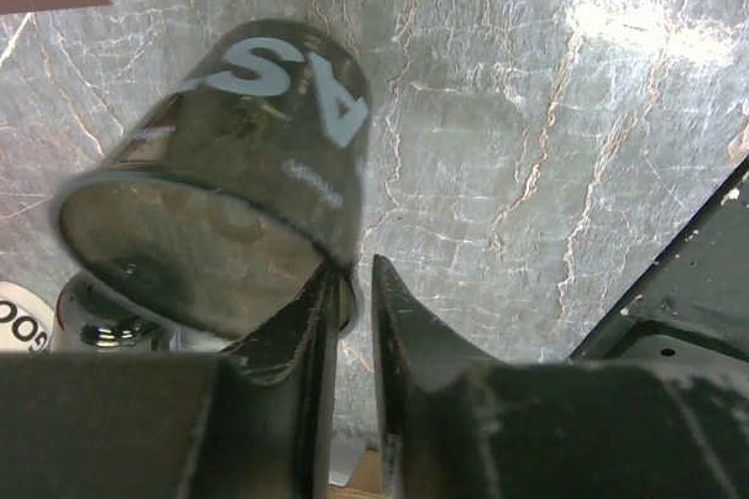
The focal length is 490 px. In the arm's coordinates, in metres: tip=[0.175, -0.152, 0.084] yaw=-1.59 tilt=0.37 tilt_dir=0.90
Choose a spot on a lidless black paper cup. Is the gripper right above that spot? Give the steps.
Lidless black paper cup: pixel (223, 255)
Going straight down, the gripper lands at: (408, 144)
Error right in the picture ≈ -0.049 m
Error up in the picture ≈ -0.011 m
Picture right, in the arm's axes = (cos(yaw), sin(yaw)) = (cos(-1.59), sin(-1.59)) = (-0.019, -1.000)
Picture up, in the arm's axes = (-sin(yaw), cos(yaw)) = (1.000, -0.019)
Move = error right * picture right + error up * picture up = -0.049 * (-0.019, -1.000) + (-0.011) * (1.000, -0.019) = (-0.010, 0.049) m
Target = tip + move = (0.175, -0.152) + (-0.010, 0.049) = (0.165, -0.103) m
Distance to move = sqrt((-0.010)^2 + 0.049^2) = 0.050 m
Lined up (within 0.02 m)? 0.050 >= 0.02, so no
